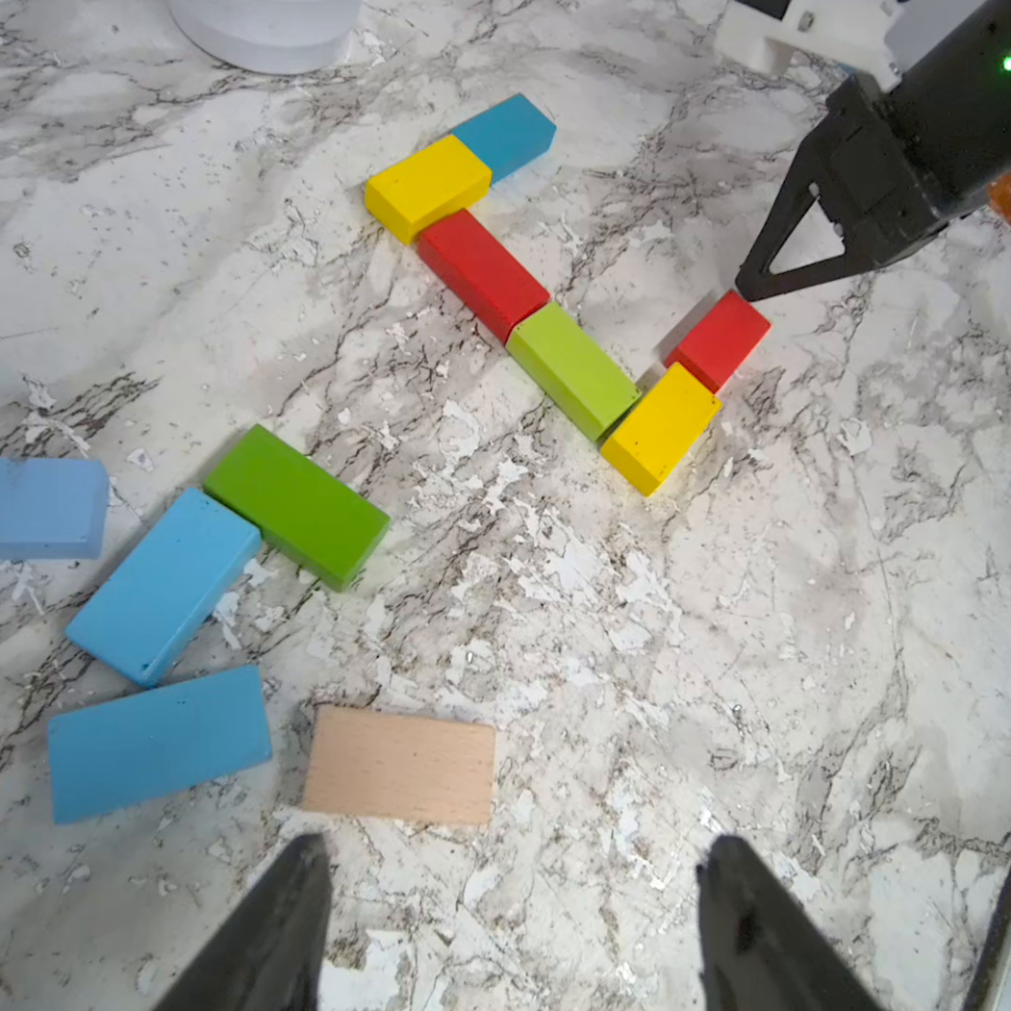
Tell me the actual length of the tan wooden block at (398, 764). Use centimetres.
approximately 5.9 centimeters
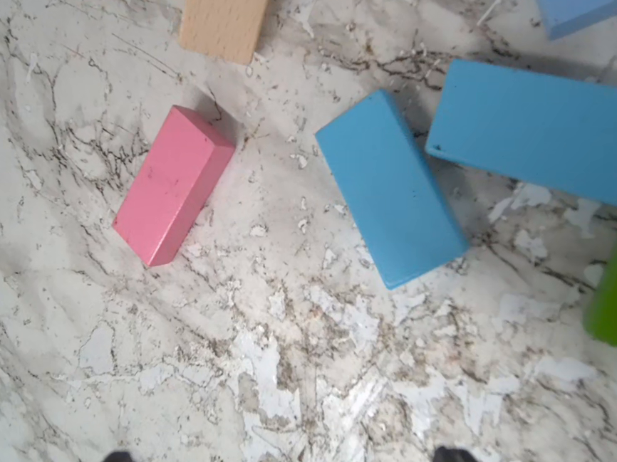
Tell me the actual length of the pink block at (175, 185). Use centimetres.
approximately 6.3 centimeters
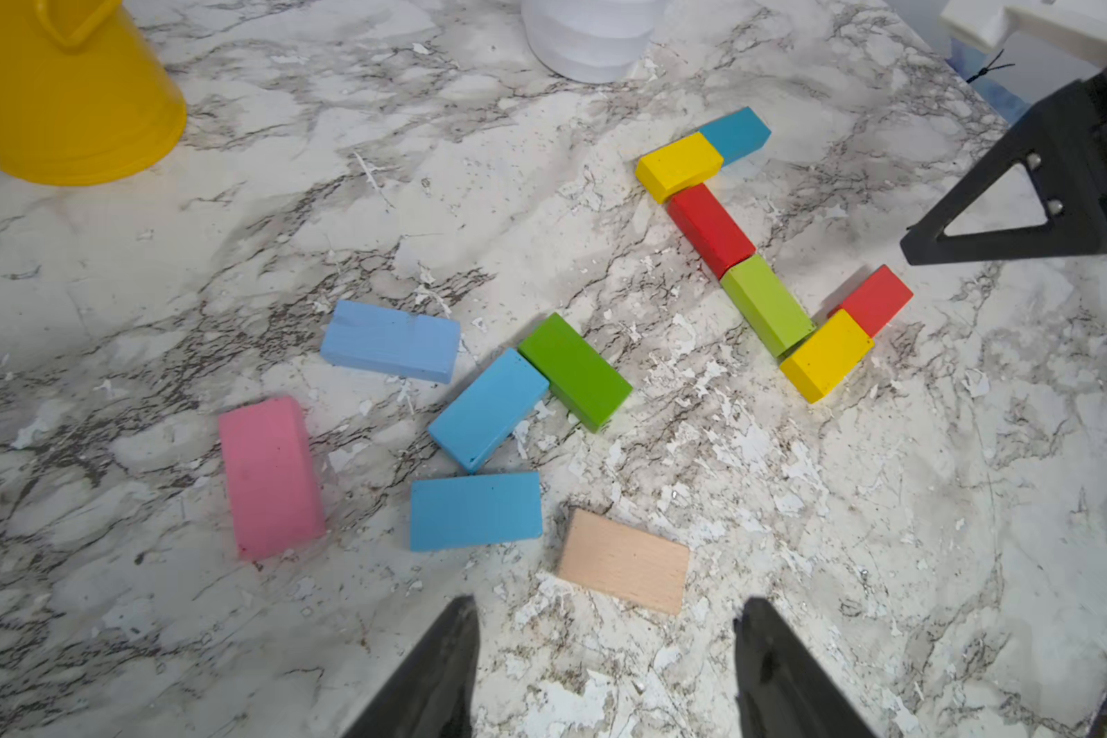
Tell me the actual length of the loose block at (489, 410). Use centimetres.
approximately 5.8 centimeters
